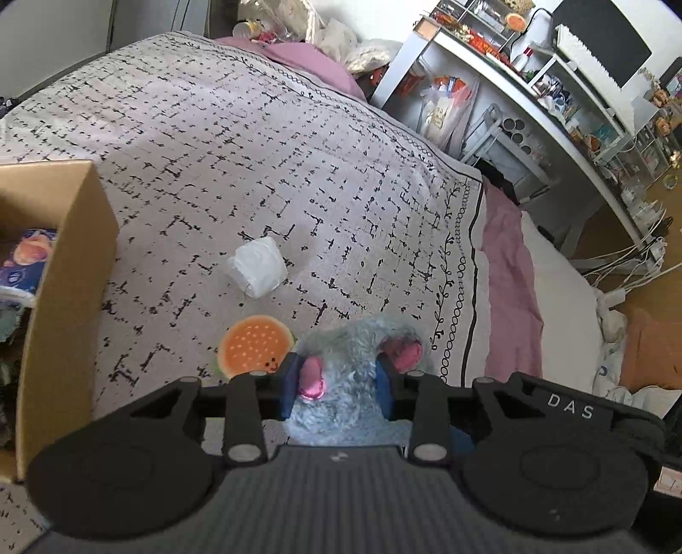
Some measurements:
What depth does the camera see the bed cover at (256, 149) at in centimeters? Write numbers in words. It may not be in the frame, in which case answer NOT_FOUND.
thirty-five centimetres

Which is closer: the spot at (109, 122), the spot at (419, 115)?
the spot at (109, 122)

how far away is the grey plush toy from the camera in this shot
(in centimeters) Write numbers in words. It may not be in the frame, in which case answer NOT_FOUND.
fourteen centimetres

